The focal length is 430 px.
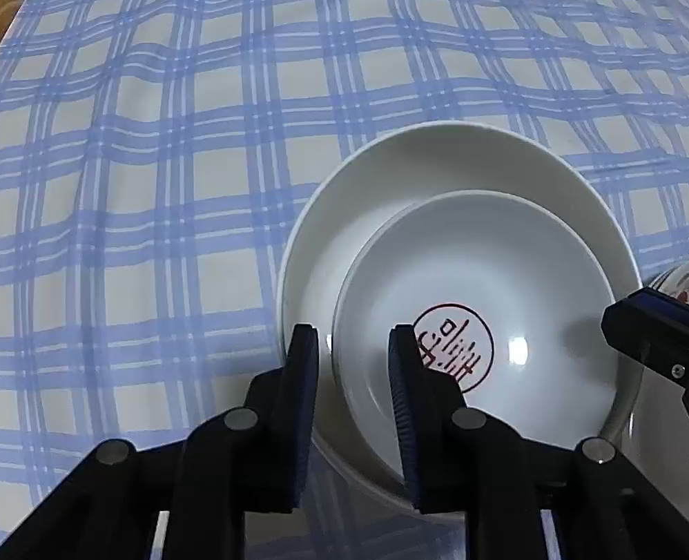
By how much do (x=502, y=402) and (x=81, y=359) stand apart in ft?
0.616

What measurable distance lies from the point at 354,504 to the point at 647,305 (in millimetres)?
144

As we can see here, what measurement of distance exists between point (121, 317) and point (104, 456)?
128mm

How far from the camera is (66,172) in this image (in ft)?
0.639

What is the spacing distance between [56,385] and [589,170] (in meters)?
0.314

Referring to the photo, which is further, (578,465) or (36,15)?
(36,15)

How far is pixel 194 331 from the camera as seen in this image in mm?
185

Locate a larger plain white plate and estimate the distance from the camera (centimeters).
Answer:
[449, 173], 16.5 centimeters

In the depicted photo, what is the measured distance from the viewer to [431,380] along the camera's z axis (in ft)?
0.327

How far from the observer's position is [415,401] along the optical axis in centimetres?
9.3

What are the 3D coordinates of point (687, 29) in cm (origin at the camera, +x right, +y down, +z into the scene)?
(39.2, -26.9, 29.9)

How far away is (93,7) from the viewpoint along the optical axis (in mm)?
237

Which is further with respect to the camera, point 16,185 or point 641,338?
point 16,185

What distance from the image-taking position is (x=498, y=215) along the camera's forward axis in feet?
0.514

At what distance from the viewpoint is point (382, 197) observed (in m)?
0.159

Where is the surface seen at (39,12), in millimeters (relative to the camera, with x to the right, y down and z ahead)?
(-259, -210, 231)

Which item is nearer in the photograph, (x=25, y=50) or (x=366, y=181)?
(x=366, y=181)

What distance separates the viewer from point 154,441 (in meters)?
0.169
